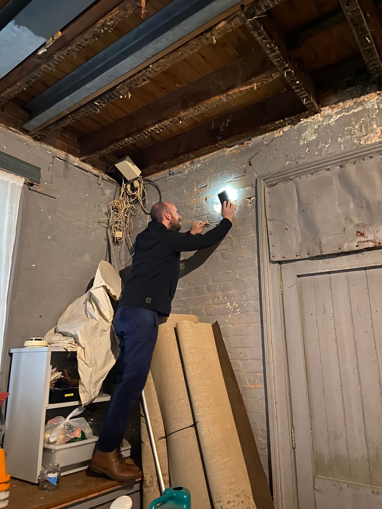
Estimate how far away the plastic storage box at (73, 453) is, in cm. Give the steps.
Edges: (41, 460), (93, 453)
True size ≈ 31.2 cm
Apparent size = √((93 - 41)² + (460 - 453)²) = 52 px
Focal length ≈ 370 px
Distance = focal length · true size / apparent size = 370 · 31.2 / 52 = 222.0 cm
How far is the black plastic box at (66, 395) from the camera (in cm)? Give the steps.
Edges: (48, 396), (79, 394)
True size ≈ 19.0 cm
Apparent size = √((79 - 48)² + (396 - 394)²) = 31 px
Distance = focal length · true size / apparent size = 370 · 19.0 / 31 = 226.8 cm
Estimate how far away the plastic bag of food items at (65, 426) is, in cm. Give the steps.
Edges: (43, 441), (89, 424)
True size ≈ 30.0 cm
Apparent size = √((89 - 43)² + (441 - 424)²) = 49 px
Distance = focal length · true size / apparent size = 370 · 30.0 / 49 = 226.5 cm
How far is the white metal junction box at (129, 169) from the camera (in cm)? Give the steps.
Edges: (120, 159), (135, 178)
True size ≈ 22.2 cm
Apparent size = √((135 - 120)² + (178 - 159)²) = 24 px
Distance = focal length · true size / apparent size = 370 · 22.2 / 24 = 342.2 cm
